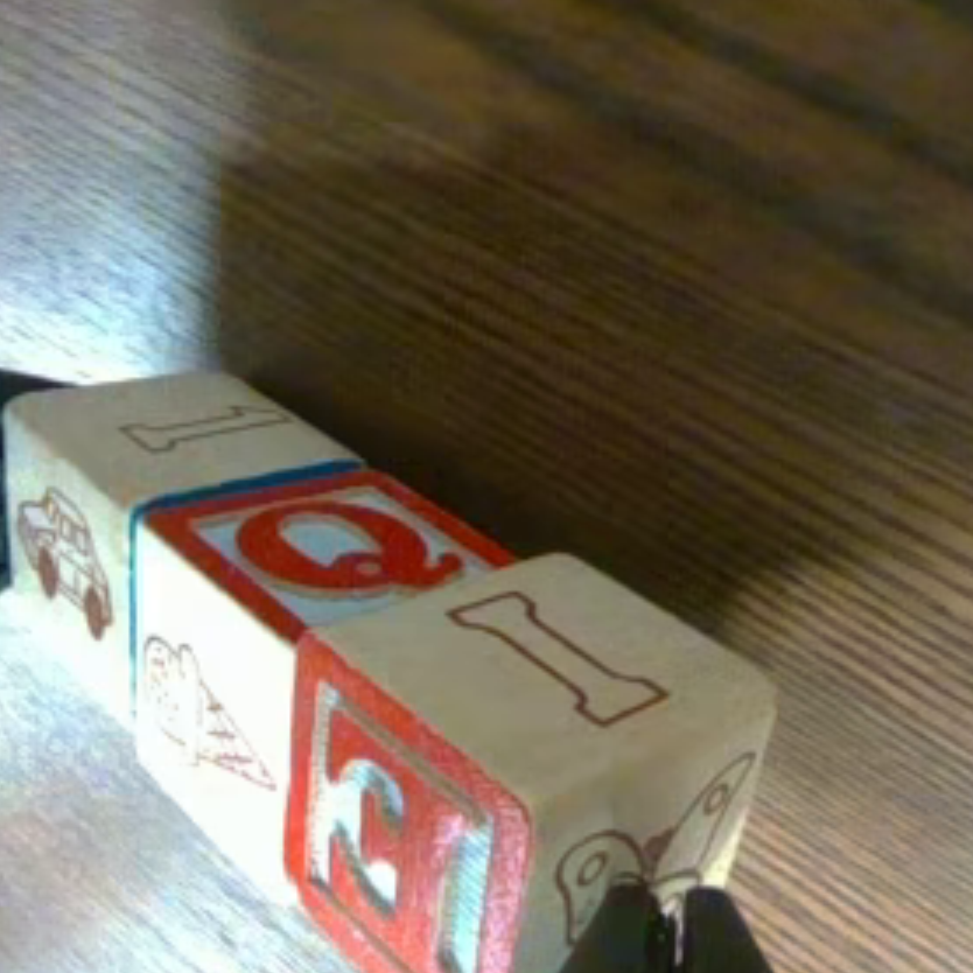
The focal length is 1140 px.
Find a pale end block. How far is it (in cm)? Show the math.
Location: (127, 442)
Edge pixels: (26, 601), (233, 378)
Span in the image = sqrt((233 - 26)^2 + (601 - 378)^2) = 304 px
Real span ≈ 3.6 cm
Distance = focal length * real span / span in the image = 1140 * 3.6 / 304 = 13.5 cm
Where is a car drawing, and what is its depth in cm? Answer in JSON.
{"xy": [50, 526], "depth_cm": 12.5}
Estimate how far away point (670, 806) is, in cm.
9.6
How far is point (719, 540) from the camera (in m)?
0.122
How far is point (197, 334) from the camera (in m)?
0.155
